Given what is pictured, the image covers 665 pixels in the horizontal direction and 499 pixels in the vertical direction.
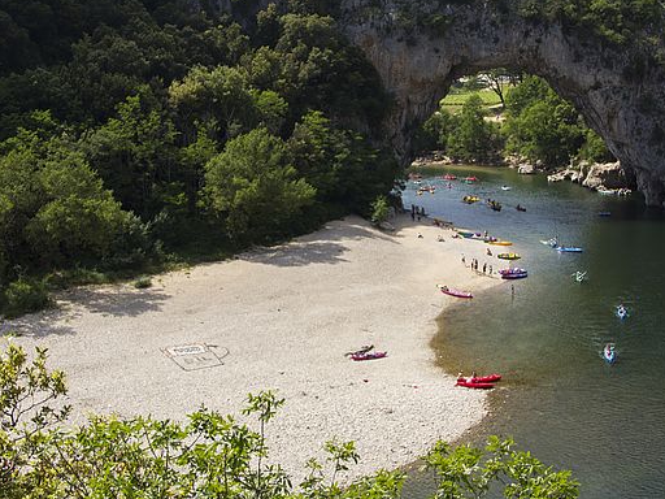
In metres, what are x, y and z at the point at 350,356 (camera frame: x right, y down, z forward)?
(0.95, 5.62, 39.85)

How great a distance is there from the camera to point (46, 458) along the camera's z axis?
1300cm

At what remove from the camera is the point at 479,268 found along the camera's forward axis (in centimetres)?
5757

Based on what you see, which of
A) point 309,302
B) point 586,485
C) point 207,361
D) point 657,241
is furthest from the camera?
point 657,241

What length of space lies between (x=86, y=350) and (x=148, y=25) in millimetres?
45637

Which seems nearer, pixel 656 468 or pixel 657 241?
pixel 656 468

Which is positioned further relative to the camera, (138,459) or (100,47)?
(100,47)

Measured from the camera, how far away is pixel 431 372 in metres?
38.3

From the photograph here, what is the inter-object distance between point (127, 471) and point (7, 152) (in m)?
48.7

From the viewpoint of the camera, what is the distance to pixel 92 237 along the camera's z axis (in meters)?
50.0

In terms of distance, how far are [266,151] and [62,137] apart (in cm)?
1566

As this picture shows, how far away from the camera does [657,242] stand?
67.6 m

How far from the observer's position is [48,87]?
63792mm

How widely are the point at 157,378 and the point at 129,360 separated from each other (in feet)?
9.00

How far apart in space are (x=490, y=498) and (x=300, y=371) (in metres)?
13.5

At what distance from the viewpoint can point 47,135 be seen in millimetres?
59812

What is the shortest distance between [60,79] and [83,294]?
2552cm

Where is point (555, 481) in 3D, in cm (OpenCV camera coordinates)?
(443, 460, 1485)

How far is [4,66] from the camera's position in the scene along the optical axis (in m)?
68.6

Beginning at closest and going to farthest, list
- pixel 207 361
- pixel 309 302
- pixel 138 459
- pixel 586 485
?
1. pixel 138 459
2. pixel 586 485
3. pixel 207 361
4. pixel 309 302

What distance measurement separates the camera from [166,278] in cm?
5198

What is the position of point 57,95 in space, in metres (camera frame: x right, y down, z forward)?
(-22.72, -12.82, 63.48)
